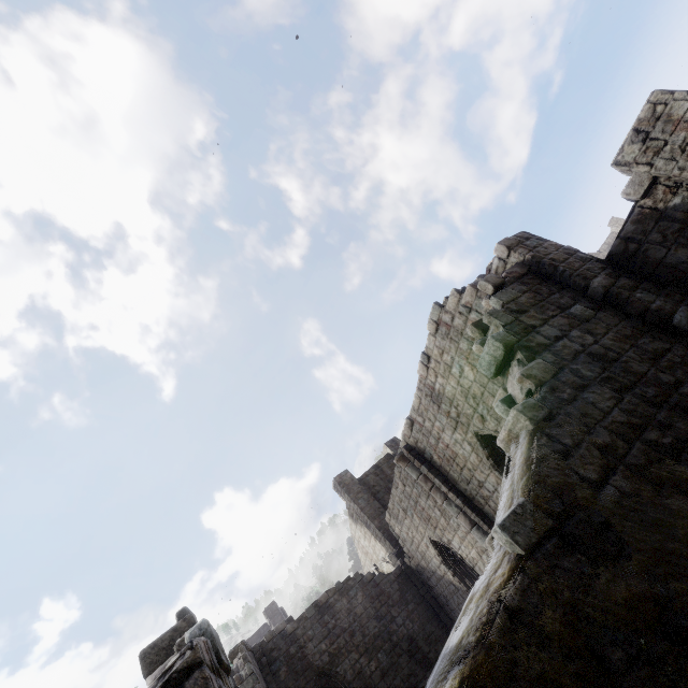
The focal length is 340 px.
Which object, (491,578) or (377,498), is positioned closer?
(491,578)

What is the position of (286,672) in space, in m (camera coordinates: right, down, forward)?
(-2.83, 16.16, 16.92)

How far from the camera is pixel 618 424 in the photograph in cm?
468

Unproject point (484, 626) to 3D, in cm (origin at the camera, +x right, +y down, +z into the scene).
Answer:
(121, 244, 297)

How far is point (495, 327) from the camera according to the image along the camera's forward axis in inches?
256

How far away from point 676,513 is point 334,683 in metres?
29.5

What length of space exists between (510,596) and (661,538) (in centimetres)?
181

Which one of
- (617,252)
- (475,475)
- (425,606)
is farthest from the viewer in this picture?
(425,606)

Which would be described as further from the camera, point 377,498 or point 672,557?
point 377,498

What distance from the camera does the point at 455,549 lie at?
50.8 ft

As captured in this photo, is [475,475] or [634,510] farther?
[475,475]

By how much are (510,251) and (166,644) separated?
9.74 meters

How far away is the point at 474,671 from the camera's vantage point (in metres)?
2.68

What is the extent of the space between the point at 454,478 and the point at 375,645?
37.6 ft

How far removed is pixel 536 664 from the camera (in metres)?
2.70

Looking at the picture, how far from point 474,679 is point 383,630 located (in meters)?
20.2

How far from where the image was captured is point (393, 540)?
2158 centimetres

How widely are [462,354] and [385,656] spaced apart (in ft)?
56.0

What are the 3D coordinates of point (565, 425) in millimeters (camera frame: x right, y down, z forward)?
(2987, 1092, 4629)

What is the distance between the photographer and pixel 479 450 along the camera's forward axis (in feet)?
38.9

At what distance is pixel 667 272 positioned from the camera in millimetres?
7012

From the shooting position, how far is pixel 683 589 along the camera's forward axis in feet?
10.3

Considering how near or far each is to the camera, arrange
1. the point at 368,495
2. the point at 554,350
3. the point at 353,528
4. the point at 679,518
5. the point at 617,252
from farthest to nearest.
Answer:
the point at 353,528
the point at 368,495
the point at 617,252
the point at 554,350
the point at 679,518
